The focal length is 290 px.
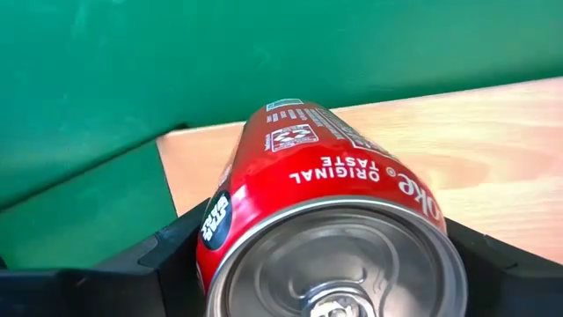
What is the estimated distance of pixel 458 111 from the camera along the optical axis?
20.7 centimetres

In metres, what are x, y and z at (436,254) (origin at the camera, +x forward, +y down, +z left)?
(0.066, 0.022, -0.036)

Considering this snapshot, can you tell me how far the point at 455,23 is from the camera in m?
0.22

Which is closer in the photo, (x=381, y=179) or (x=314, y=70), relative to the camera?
(x=381, y=179)

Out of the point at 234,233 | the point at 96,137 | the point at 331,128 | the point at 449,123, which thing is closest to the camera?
the point at 234,233

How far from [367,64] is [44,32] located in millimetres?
274

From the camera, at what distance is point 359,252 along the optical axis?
69 millimetres

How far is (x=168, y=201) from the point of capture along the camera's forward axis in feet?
0.91

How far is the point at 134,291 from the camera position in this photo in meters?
0.05

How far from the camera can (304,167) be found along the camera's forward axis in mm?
69

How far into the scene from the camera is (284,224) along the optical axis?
6.4cm

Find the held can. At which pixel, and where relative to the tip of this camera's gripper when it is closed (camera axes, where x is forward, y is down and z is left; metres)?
[325, 230], offset (-0.043, -0.003, 0.000)

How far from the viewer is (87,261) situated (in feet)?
0.99

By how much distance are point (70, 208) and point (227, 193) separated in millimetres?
293

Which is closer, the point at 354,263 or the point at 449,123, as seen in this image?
the point at 354,263

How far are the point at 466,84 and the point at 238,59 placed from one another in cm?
19.2

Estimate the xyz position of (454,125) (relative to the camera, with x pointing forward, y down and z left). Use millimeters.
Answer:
(210, -26, -126)

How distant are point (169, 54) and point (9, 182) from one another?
0.696ft
